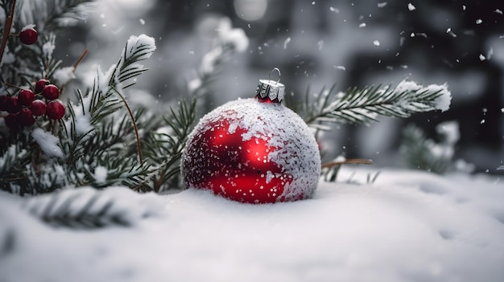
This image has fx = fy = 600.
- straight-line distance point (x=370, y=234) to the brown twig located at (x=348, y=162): 3.5 inches
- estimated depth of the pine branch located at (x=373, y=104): 12.8 inches
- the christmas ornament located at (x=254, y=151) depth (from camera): 11.2 inches
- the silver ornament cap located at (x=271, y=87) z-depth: 12.1 inches
